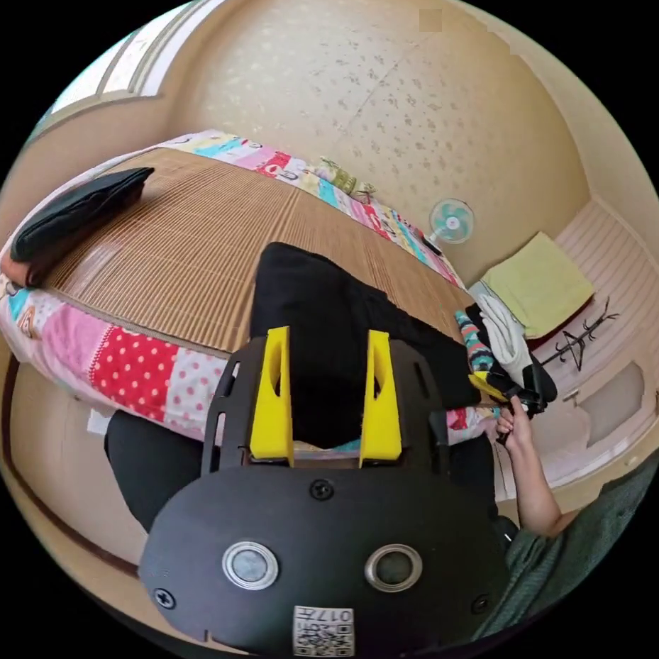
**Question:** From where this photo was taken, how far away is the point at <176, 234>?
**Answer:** Around 386 millimetres

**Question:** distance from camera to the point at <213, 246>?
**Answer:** Around 426 millimetres

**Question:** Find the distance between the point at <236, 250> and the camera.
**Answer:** Around 459 millimetres

